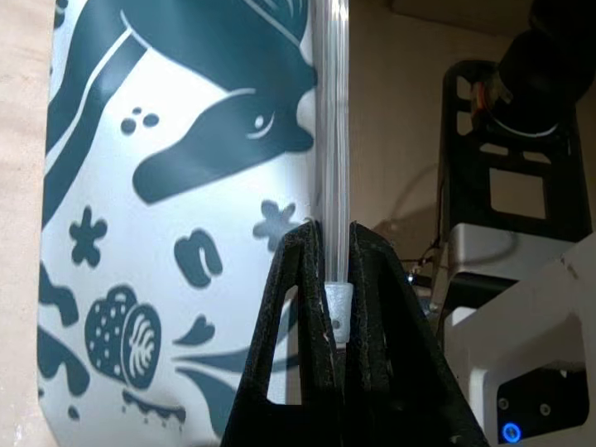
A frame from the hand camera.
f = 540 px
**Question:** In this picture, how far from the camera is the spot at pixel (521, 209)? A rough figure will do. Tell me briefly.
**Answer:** The spot at pixel (521, 209) is at a depth of 54 centimeters.

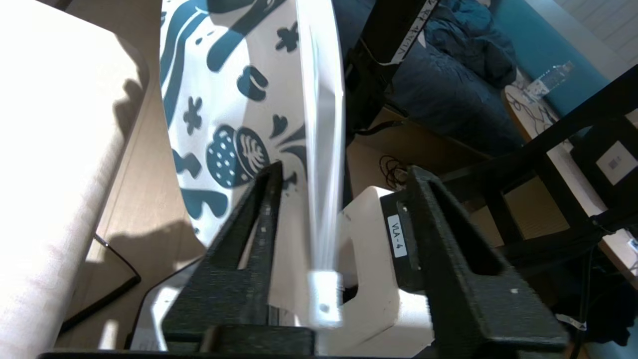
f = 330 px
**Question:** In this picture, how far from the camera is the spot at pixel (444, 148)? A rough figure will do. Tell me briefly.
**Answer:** The spot at pixel (444, 148) is at a depth of 184 centimeters.

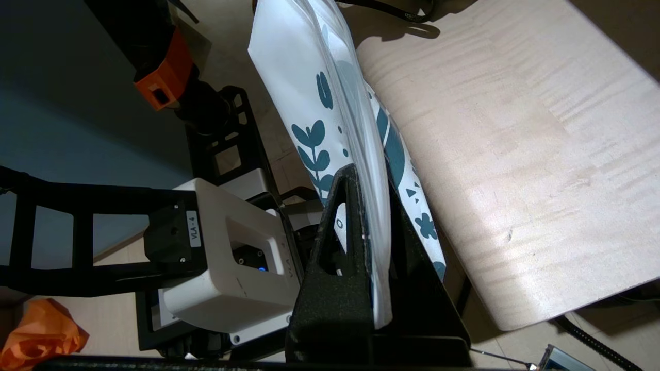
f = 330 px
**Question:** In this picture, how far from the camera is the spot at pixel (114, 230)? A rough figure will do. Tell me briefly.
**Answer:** The spot at pixel (114, 230) is at a depth of 128 centimeters.

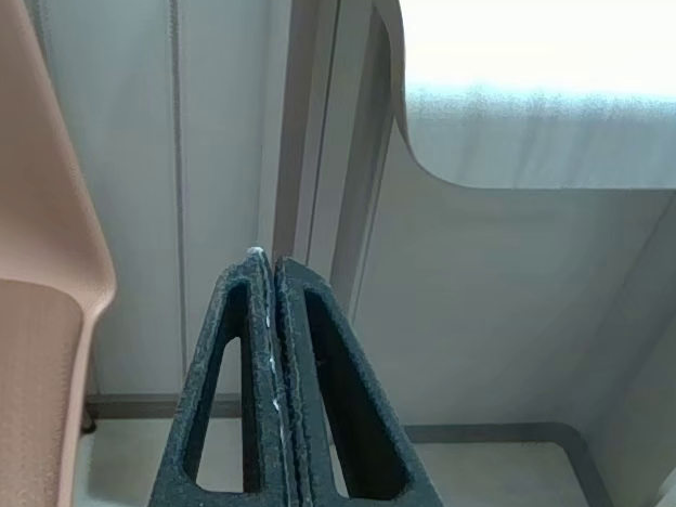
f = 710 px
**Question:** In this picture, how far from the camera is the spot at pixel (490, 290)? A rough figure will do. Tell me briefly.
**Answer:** The spot at pixel (490, 290) is at a depth of 88 centimeters.

